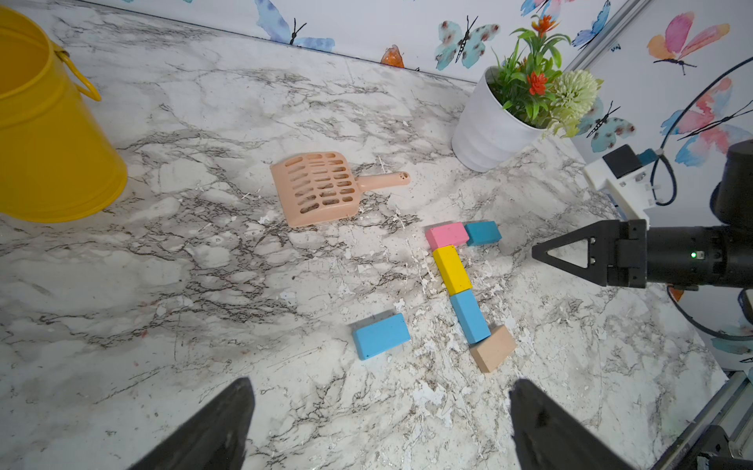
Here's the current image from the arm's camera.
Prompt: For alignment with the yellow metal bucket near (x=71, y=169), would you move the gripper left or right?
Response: left

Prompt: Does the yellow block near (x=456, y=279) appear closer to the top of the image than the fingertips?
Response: yes

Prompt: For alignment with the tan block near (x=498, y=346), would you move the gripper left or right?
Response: right

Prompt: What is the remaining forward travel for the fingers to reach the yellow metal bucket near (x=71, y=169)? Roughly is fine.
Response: 0.15 m

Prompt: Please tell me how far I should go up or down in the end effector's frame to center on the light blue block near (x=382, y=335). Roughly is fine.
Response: 0.12 m down

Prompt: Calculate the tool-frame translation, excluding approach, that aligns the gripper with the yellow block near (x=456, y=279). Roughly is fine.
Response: 0.10 m right, 0.11 m down

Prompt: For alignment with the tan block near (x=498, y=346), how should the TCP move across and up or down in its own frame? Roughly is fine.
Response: 0.14 m right, 0.17 m down

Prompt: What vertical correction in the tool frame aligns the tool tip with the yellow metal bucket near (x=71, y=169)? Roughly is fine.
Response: 0.04 m up

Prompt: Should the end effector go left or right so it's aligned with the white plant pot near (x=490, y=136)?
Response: right

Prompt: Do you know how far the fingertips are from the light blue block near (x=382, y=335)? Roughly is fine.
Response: 0.19 m

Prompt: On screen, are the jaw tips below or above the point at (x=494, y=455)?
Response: above

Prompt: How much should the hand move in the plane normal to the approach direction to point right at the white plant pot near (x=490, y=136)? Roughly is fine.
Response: 0.17 m right, 0.04 m up

